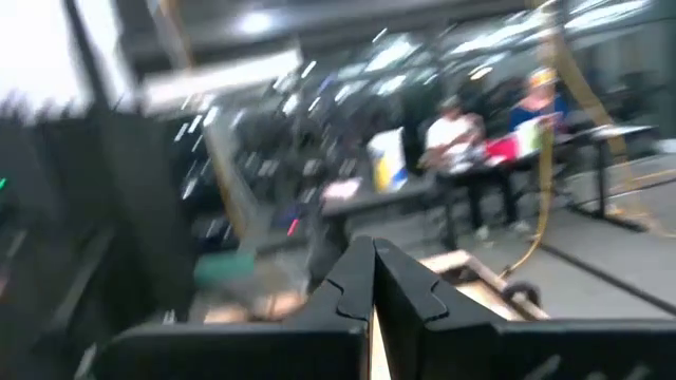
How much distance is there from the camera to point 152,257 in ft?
8.403

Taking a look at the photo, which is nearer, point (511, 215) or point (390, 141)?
point (390, 141)

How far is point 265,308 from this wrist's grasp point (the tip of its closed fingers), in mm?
871

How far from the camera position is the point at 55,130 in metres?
2.182

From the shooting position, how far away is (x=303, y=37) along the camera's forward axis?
345.1cm

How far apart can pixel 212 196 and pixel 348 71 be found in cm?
196.9

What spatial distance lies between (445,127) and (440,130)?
53 millimetres

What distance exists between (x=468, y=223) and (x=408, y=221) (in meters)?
0.642

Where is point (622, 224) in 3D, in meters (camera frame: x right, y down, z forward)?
(2.342, 0.279, 2.836)

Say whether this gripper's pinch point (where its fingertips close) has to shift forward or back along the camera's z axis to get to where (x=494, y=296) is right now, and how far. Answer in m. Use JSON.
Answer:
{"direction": "forward", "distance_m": 0.668}

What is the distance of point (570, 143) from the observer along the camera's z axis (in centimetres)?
264.2

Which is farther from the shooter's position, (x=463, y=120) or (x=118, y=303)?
(x=463, y=120)

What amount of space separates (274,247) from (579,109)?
3.172m

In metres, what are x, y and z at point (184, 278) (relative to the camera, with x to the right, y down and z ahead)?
(-1.355, 0.735, 2.859)

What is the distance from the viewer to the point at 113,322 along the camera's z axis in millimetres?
2300

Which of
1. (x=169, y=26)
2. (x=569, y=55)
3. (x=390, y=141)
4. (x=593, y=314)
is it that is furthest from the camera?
(x=569, y=55)

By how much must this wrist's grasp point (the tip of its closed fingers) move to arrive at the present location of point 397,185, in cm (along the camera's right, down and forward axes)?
(20.7, -4.3, 129.1)

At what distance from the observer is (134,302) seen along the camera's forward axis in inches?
94.59

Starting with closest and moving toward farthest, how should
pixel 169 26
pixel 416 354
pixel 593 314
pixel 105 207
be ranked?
pixel 416 354 < pixel 593 314 < pixel 105 207 < pixel 169 26

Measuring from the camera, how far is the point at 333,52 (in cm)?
351.0

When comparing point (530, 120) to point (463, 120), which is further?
point (463, 120)

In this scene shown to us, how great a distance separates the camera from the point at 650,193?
3.240 meters

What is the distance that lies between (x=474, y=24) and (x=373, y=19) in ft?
3.526

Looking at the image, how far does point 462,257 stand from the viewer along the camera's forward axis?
96.5cm

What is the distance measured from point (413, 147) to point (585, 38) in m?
2.089

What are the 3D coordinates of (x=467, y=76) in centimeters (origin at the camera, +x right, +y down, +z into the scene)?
(131.8, -123.4, 364.0)

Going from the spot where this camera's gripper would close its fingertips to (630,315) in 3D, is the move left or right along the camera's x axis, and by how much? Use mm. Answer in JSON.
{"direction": "right", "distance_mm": 1525}
